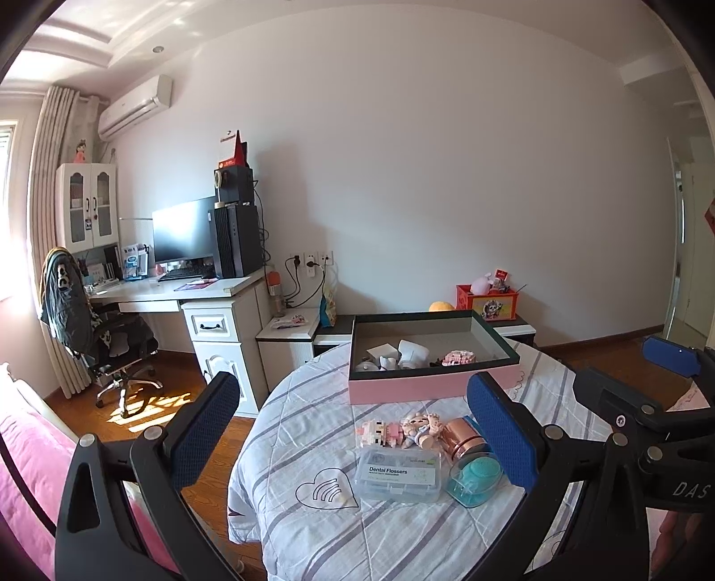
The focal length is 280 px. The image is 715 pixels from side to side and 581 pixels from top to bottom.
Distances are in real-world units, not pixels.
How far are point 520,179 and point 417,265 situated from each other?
2.907 feet

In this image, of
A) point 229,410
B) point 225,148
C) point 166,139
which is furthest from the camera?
point 166,139

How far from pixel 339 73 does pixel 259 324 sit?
1.572 meters

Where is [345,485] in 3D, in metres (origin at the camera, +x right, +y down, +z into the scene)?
(-0.006, 0.211, 0.250)

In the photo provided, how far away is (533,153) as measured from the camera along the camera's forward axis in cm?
131.4

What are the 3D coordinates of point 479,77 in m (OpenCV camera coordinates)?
(0.828, -1.399, 1.213)

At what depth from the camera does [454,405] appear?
374 millimetres

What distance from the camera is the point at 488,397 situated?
0.086 m

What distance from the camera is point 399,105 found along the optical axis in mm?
1332

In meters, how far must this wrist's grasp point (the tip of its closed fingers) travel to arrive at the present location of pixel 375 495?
0.205

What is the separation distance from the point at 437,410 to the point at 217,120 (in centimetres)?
197.4

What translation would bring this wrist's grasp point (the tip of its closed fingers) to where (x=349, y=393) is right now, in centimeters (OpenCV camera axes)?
(-0.2, 11.7, 26.9)

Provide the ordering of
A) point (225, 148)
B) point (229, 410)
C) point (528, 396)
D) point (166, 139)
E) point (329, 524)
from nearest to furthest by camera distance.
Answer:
point (229, 410) < point (329, 524) < point (528, 396) < point (225, 148) < point (166, 139)

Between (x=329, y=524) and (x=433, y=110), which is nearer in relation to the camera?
(x=329, y=524)

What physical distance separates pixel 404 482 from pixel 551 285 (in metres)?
1.863

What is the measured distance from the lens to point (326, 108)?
1.366 metres

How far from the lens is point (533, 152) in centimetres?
131.2

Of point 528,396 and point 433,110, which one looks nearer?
point 528,396

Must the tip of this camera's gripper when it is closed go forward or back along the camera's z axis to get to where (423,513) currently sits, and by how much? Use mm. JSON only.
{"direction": "forward", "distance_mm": 74}

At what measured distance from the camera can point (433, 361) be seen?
0.500 metres

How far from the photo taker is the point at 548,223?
1417 millimetres

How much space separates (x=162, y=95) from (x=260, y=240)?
4.823 ft

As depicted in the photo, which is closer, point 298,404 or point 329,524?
point 329,524

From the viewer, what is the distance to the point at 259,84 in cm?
133.3

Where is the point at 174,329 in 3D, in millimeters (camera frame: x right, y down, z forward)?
(-1405, 284, 1857)

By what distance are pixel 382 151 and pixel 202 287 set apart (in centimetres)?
120.7

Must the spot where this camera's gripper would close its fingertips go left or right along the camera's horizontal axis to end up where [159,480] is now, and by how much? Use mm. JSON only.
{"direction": "left", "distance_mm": 48}
